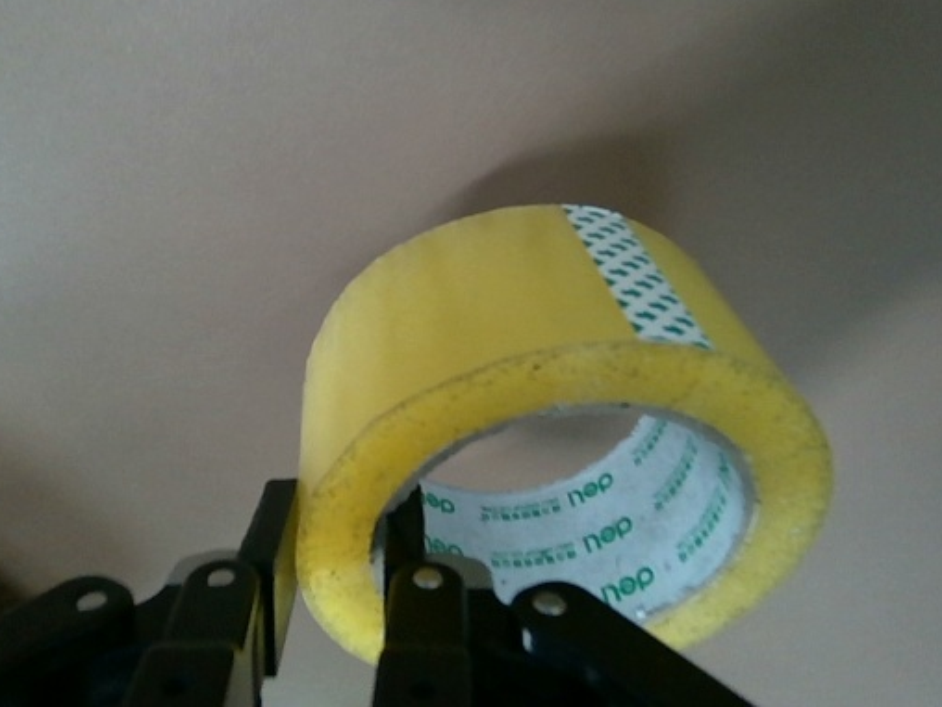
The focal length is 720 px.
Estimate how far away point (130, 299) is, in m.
0.258
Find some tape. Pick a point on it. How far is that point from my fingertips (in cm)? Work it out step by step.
Where the fingertips would meet: at (347, 526), depth ≈ 16.4 cm
Tape: at (510, 316), depth ≈ 12.8 cm
Forward = object depth - fingertip depth = 12.8 - 16.4 = -3.6 cm
Right of the fingertips ≈ 3.2 cm
Down from the fingertips ≈ -5.1 cm
Straight-line distance = sqrt(forward^2 + right^2 + down^2) = sqrt((-3.6)^2 + 3.2^2 + (-5.1)^2) = 7.0 cm
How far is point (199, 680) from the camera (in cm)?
8.8
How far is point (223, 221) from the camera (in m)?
0.233
